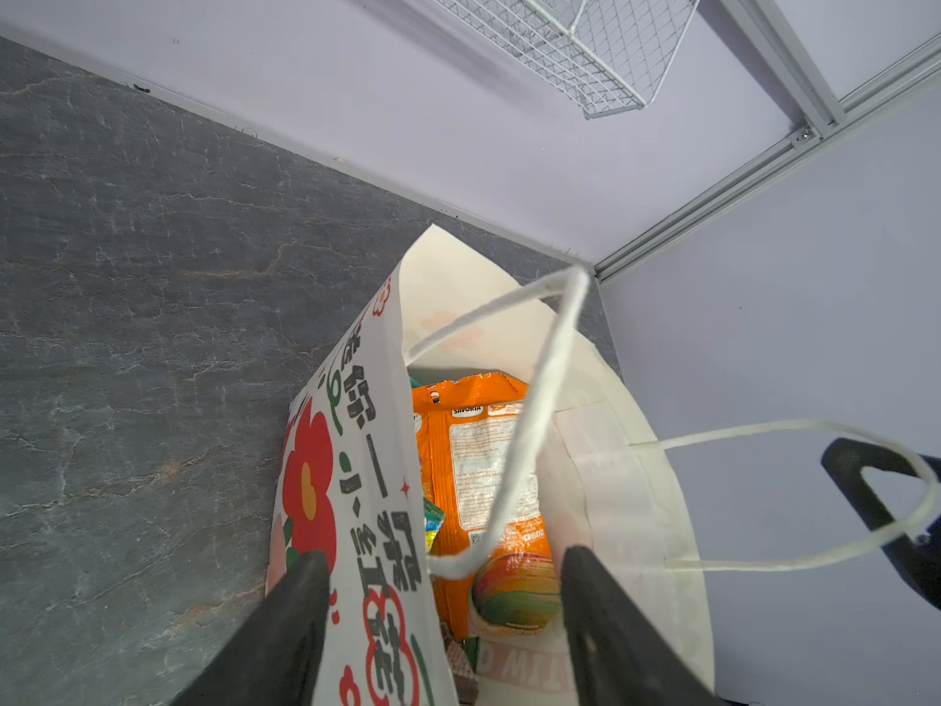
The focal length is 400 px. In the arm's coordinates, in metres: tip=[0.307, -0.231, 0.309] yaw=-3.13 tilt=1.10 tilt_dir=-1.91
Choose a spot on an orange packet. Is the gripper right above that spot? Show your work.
Orange packet: pixel (477, 465)
Where the gripper would land: (221, 590)
Offset right in the image ≈ 0.105 m
Offset up in the image ≈ 0.063 m
Image right, in the arm's axes = (cos(yaw), sin(yaw)) = (cos(-3.13), sin(-3.13)) = (-1.000, -0.012)
Image up, in the arm's axes = (-sin(yaw), cos(yaw)) = (0.012, -1.000)
Move = offset right × image right + offset up × image up = 0.105 × (-1.000, -0.012) + 0.063 × (0.012, -1.000) = (-0.104, -0.064) m
Target = tip + move = (0.307, -0.231) + (-0.104, -0.064) = (0.203, -0.295) m
Distance to move = √((-0.104)² + (-0.064)²) = 0.122 m
Lined up (within 0.02 m)? 0.122 ≥ 0.02, so no
